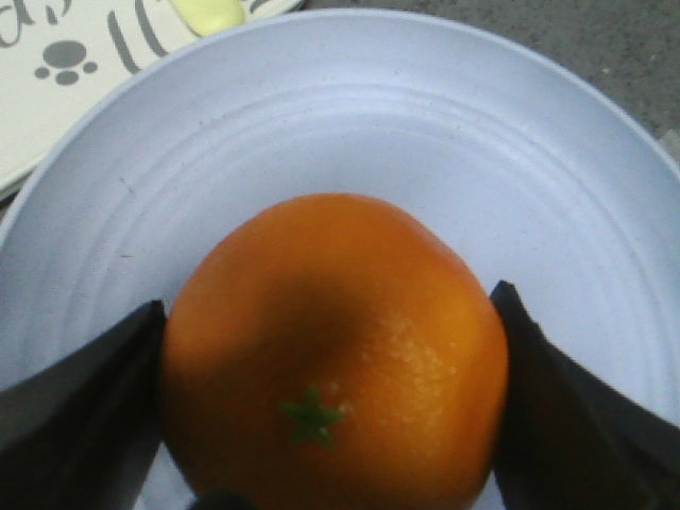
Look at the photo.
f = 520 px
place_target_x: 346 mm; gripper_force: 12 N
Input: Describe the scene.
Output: A round orange object that looks like an orange or tangerine sits between dark gripper fingers over a pale, bluish-white plate. Part of a white item with a paw print and grey stripes shows at the top left. The surface beneath is dark grey and speckled.
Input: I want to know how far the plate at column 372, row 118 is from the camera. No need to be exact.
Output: The camera is 193 millimetres from the plate at column 372, row 118.
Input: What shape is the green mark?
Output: The green mark is shaped like a small star.
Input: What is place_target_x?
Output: It's 346 mm.
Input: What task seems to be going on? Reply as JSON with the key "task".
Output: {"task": "picking up or placing a round object on a plate"}
